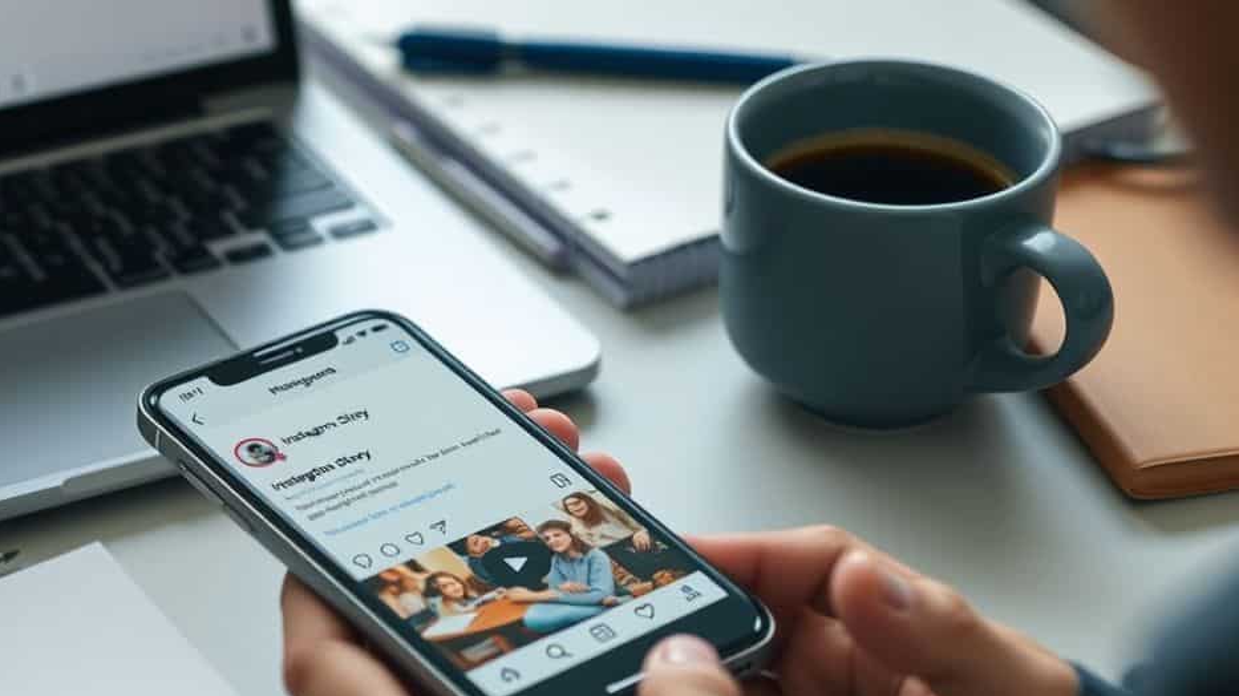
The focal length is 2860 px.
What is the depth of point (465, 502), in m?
0.670
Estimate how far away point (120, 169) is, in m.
0.876
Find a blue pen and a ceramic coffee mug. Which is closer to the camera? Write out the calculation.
Blue pen: pixel (578, 59), depth ≈ 93.2 cm
Ceramic coffee mug: pixel (899, 242), depth ≈ 73.4 cm
Depths: 73.4 < 93.2
Closer to the camera: ceramic coffee mug
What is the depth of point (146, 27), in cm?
88.6
